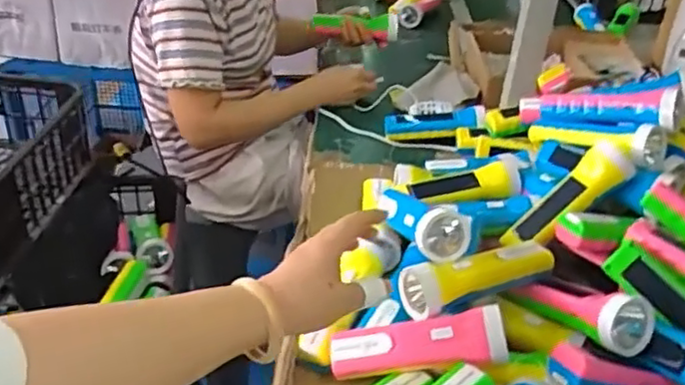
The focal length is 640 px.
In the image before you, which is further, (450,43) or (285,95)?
(450,43)

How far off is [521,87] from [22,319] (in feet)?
2.732

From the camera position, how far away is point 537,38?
1.007 meters

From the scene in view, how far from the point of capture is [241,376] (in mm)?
1432

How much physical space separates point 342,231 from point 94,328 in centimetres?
22.3

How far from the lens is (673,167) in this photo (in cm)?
75.1

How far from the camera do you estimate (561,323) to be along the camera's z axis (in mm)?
628

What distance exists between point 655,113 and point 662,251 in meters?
0.184

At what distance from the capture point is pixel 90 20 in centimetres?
155.1

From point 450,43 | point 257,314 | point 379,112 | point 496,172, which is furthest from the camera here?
point 450,43

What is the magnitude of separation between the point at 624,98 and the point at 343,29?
0.574 m

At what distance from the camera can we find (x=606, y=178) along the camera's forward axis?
693 millimetres

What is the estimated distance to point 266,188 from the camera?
1.224 meters

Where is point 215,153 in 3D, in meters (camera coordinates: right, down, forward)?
(-0.238, -0.074, 1.198)

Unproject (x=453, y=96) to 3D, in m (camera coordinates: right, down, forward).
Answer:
(0.193, -0.167, 1.110)

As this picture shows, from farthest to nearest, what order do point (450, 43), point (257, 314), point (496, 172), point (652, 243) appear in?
point (450, 43) → point (496, 172) → point (652, 243) → point (257, 314)

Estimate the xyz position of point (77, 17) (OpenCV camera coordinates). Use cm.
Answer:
(-63.8, -42.1, 154.3)

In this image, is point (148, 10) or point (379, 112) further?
point (379, 112)

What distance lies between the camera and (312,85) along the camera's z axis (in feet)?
3.721

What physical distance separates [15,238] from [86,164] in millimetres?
198

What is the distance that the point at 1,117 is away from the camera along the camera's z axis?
3.531 feet

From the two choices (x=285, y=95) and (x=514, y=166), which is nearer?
(x=514, y=166)

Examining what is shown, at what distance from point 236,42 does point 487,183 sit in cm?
51.1
